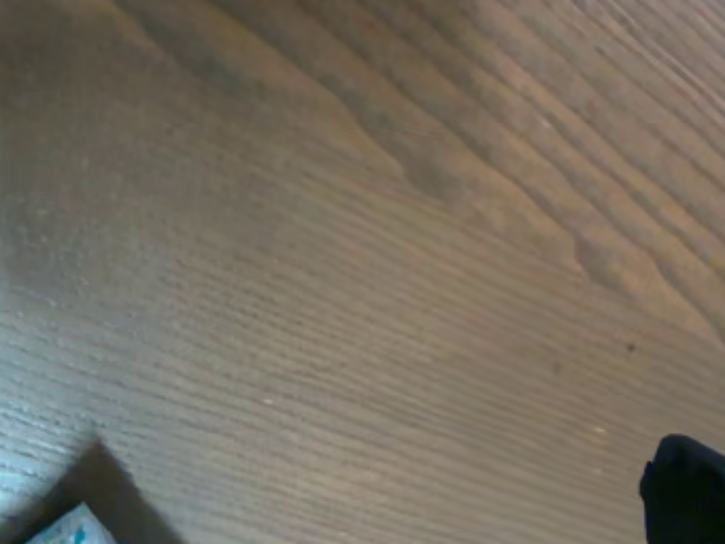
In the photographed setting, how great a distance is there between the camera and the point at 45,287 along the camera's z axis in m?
0.19

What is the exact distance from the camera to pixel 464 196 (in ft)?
0.80

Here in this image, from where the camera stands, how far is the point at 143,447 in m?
0.21

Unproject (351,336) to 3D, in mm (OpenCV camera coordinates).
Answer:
(-4, 21, 234)

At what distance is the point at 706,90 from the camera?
0.29 metres

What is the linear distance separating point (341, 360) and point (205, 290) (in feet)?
0.18

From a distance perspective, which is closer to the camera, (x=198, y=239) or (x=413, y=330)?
(x=198, y=239)

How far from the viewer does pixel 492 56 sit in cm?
23.9

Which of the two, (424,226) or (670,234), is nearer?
(424,226)

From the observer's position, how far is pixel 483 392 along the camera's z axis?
0.864 ft

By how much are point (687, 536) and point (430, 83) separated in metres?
0.17

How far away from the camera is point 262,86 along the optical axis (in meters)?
0.20

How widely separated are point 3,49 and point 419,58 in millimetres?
126

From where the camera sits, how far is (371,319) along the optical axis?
0.24 metres

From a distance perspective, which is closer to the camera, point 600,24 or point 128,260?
point 128,260

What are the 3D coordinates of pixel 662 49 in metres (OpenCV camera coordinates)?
(0.116, -0.087, 0.274)

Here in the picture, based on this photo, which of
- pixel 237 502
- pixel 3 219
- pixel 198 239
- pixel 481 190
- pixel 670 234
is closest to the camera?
pixel 3 219

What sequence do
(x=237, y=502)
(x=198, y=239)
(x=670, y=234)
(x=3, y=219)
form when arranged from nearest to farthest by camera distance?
(x=3, y=219), (x=198, y=239), (x=237, y=502), (x=670, y=234)

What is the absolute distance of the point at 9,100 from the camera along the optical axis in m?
0.17

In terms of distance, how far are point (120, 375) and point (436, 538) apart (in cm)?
13.7

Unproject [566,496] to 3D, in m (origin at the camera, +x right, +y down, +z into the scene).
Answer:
(0.082, 0.091, 0.292)

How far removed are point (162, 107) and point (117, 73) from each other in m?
0.01

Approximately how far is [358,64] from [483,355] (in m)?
0.12
